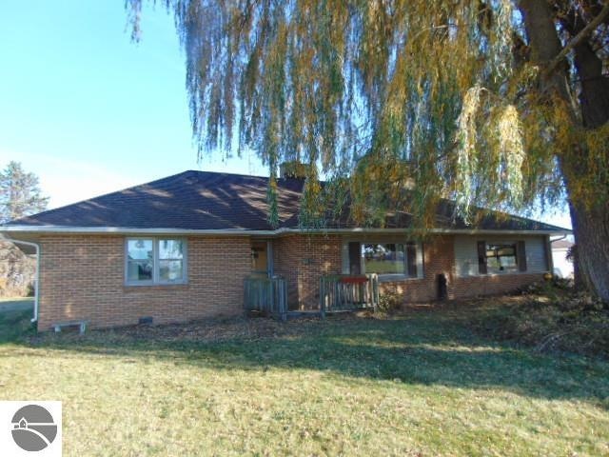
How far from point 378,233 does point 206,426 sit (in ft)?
30.7

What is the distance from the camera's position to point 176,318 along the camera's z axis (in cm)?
1041

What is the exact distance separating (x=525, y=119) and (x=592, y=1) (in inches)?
168

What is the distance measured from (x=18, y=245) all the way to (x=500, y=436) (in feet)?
44.8

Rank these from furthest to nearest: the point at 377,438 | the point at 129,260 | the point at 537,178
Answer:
the point at 129,260 > the point at 537,178 > the point at 377,438

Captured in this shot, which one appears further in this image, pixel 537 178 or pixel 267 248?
pixel 267 248

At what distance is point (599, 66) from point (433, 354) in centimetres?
665

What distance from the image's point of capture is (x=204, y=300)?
10789 millimetres

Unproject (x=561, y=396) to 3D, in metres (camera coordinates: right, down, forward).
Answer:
(2.97, 1.94, 4.59)

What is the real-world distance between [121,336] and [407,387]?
641 cm

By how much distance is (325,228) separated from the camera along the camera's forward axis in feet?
31.9

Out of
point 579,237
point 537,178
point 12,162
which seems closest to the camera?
point 537,178

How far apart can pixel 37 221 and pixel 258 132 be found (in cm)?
600

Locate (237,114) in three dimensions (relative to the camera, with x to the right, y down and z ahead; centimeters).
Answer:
(-129, -219, 766)

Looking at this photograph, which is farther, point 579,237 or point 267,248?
point 267,248

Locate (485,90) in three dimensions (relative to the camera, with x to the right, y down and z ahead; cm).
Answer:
(257, -195, 564)

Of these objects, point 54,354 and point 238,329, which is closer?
point 54,354

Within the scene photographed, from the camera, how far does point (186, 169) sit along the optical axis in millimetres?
14812

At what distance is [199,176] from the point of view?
581 inches

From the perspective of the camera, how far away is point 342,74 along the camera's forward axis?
618 centimetres

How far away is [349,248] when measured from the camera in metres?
12.3

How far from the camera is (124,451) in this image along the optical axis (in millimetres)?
3393

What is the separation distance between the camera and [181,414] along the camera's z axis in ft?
13.8
